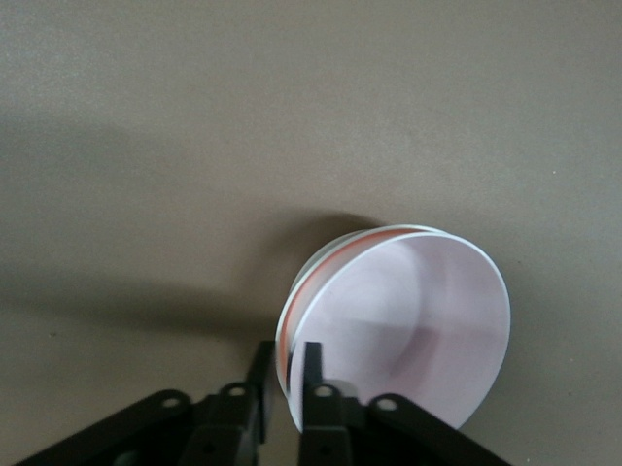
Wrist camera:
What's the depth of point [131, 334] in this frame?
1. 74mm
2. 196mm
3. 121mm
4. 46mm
2

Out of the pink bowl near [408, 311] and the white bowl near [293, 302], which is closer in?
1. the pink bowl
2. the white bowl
2

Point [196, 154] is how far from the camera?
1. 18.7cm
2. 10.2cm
1

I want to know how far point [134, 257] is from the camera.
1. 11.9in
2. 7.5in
2

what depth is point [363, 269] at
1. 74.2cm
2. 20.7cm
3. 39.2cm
2

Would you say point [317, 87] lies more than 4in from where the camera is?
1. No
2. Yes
2

